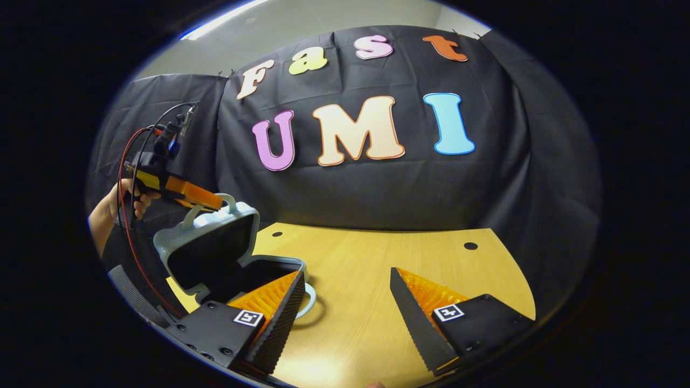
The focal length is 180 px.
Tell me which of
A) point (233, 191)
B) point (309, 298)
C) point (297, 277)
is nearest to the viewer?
point (297, 277)

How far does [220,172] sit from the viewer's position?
92.3cm

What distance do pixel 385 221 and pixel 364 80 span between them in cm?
71.6

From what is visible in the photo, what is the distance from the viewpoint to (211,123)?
0.799 metres

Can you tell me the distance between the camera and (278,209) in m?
0.864

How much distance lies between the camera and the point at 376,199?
70.5cm

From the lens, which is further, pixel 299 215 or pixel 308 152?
pixel 299 215

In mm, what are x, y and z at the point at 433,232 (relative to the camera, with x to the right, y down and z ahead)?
(378, 166, 658)

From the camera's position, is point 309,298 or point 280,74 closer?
point 309,298

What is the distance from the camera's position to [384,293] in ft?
1.253

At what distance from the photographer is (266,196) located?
2.821ft

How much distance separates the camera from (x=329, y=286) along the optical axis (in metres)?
0.428

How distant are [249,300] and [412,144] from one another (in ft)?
2.263

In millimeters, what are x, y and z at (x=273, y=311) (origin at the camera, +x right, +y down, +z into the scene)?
(-44, 79, 77)

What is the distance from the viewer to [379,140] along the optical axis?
2.077ft

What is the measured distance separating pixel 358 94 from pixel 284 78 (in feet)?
1.443

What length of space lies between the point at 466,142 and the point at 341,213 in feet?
2.125

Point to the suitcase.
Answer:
(237, 269)
